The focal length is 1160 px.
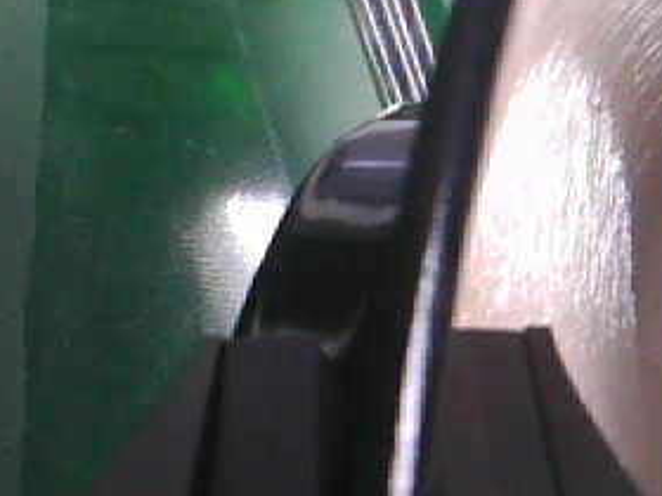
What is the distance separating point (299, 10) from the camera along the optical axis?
52.3 centimetres

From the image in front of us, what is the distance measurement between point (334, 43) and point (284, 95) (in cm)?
6.6

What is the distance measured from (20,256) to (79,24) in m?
0.087

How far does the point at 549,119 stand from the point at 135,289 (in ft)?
0.744

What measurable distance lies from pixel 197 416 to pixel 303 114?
16.48 inches

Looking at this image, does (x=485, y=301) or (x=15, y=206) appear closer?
(x=485, y=301)

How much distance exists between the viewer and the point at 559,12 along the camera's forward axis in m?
0.161

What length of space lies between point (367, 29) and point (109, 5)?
0.684 feet

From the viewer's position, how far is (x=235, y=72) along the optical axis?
460mm

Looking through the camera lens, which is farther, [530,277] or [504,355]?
[530,277]

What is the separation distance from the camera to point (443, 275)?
92 mm

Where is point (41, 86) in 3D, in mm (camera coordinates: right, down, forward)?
(-89, -50, 360)

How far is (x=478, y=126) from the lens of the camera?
0.097 metres

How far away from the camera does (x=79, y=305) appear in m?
0.355

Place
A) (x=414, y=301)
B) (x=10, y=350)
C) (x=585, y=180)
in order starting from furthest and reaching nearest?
(x=10, y=350)
(x=585, y=180)
(x=414, y=301)

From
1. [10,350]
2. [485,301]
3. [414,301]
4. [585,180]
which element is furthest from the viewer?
[10,350]

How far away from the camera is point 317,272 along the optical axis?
110mm

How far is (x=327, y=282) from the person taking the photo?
0.352 feet

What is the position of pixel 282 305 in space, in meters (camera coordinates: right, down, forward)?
(-0.005, 0.005, 0.111)

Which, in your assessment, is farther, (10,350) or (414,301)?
(10,350)

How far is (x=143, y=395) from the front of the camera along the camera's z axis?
37.3 centimetres

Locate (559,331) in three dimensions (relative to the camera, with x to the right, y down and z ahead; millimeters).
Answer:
(38, 14, 195)

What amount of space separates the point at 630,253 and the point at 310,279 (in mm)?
122
